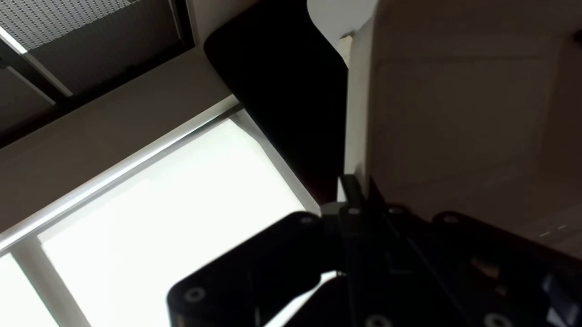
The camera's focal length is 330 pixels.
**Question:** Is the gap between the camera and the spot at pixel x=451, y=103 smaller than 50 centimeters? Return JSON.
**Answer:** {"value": true}

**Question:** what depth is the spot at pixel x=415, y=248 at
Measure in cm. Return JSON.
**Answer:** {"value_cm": 9.7}

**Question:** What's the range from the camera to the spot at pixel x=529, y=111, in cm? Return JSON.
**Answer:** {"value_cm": 24.7}

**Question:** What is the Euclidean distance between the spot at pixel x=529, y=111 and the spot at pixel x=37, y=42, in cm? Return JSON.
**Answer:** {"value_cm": 116.0}

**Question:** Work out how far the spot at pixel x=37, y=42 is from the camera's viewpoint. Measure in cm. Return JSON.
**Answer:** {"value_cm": 93.0}

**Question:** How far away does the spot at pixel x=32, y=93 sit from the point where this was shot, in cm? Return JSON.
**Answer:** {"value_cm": 104.0}

